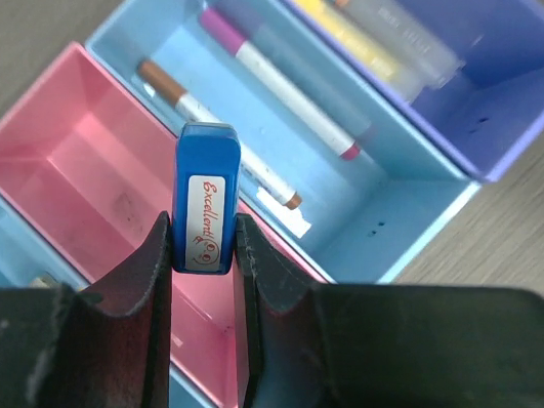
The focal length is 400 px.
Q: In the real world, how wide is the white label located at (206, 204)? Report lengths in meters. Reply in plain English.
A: The real width of the white label located at (206, 204) is roughly 0.011 m.
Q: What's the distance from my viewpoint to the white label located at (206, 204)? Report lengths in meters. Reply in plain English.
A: Relative to the camera, the white label located at (206, 204) sits at a depth of 0.119 m.
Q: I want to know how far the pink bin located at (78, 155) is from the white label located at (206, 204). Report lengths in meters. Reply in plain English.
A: Going straight from the pink bin located at (78, 155) to the white label located at (206, 204) covers 0.156 m.
